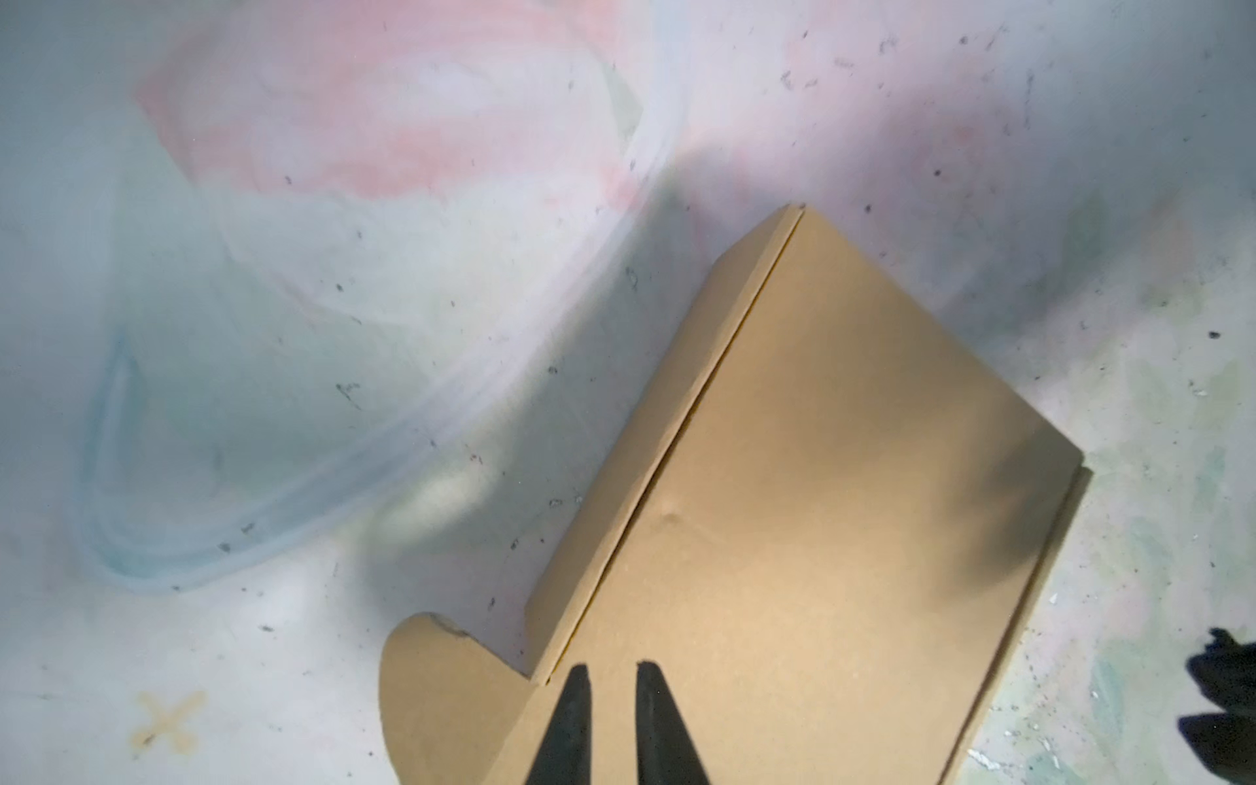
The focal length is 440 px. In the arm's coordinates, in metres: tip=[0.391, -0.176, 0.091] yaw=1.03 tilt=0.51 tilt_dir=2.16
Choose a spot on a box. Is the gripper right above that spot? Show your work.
Box: pixel (808, 546)
Where the gripper would land: (581, 622)
Error right in the image ~ 0.072 m
Error up in the image ~ 0.015 m
Image right, in the arm's axes = (cos(yaw), sin(yaw)) = (cos(1.03), sin(1.03)) = (0.515, 0.857)
Image up, in the arm's axes = (-sin(yaw), cos(yaw)) = (-0.857, 0.515)
Move = error right * image right + error up * image up = 0.072 * (0.515, 0.857) + 0.015 * (-0.857, 0.515) = (0.024, 0.069) m
Target = tip + move = (0.391, -0.176) + (0.024, 0.069) = (0.415, -0.107) m
Length of the move = sqrt(0.024**2 + 0.069**2) = 0.073 m
Lined up (within 0.02 m)? 0.073 >= 0.02, so no
